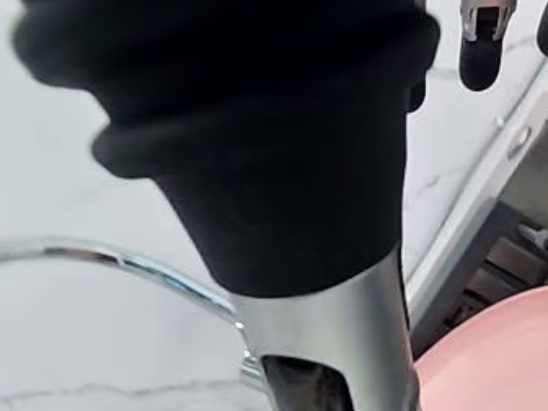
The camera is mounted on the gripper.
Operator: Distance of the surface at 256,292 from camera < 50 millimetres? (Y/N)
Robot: N
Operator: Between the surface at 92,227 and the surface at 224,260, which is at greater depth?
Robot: the surface at 92,227
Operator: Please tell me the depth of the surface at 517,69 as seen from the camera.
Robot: 541 millimetres
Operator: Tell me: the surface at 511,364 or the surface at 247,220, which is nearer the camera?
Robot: the surface at 247,220
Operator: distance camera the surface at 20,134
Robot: 494 millimetres
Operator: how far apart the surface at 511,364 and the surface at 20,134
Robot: 460 millimetres
